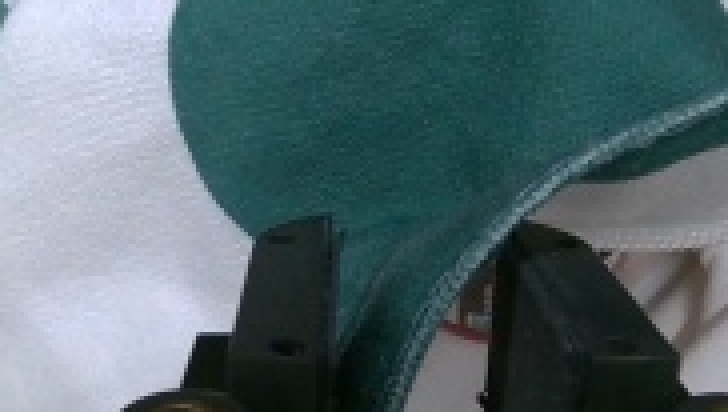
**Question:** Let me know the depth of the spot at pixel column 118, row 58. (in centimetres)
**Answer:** 16.4

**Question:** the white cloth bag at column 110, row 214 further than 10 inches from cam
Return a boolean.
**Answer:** False

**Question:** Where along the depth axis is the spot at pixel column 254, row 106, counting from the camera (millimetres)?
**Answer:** 155

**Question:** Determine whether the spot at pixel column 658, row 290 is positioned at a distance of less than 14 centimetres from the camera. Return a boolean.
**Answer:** False

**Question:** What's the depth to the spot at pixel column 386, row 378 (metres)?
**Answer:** 0.091

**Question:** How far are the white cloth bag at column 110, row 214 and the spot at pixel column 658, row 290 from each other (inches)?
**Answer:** 5.0

